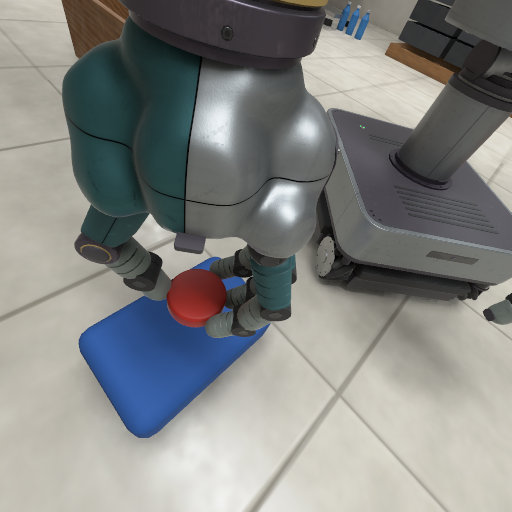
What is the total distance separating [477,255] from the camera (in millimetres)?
639

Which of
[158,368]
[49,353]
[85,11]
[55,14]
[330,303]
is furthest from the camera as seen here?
[55,14]

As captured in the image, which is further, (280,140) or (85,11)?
(85,11)

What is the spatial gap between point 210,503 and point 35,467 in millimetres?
297

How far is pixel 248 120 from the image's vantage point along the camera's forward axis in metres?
0.105

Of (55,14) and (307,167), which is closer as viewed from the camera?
(307,167)

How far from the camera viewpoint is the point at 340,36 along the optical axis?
3419 mm

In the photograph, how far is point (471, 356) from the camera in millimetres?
763

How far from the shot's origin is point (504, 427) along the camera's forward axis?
2.144 ft

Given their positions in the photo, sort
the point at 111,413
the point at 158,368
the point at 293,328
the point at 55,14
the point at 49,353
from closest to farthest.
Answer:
the point at 158,368 → the point at 111,413 → the point at 49,353 → the point at 293,328 → the point at 55,14

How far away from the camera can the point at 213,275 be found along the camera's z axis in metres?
0.313

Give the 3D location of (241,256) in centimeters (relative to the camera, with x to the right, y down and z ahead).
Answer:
(-1.7, 0.1, 29.7)

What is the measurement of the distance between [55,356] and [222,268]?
1.528 ft

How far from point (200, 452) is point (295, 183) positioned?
55.1 cm

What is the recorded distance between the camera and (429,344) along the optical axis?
2.476ft

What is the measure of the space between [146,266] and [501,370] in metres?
1.023

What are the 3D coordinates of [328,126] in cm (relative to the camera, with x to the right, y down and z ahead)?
(3.8, -6.8, 13.6)

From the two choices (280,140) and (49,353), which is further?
(49,353)

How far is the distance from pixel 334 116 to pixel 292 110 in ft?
3.052

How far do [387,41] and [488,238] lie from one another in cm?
502.8

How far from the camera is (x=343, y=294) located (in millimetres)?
794

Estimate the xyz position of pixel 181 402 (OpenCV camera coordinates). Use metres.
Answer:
(-0.127, 0.250, 0.441)

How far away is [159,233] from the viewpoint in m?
0.775
